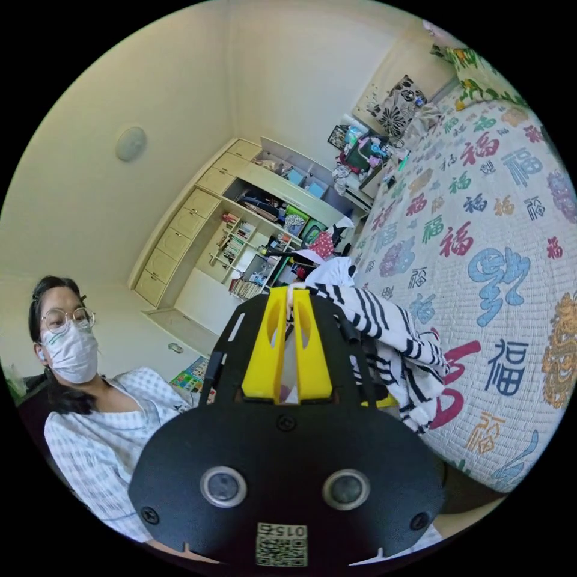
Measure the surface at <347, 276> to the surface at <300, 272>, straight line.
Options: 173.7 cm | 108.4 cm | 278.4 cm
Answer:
173.7 cm
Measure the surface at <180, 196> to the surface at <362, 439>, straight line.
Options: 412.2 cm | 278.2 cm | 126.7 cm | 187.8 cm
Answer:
278.2 cm
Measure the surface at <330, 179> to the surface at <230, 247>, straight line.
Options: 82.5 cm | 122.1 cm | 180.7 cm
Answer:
180.7 cm
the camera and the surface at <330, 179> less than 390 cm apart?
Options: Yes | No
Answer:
Yes
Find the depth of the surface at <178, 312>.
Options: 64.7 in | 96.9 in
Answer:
96.9 in
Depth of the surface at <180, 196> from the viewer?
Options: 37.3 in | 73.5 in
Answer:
73.5 in
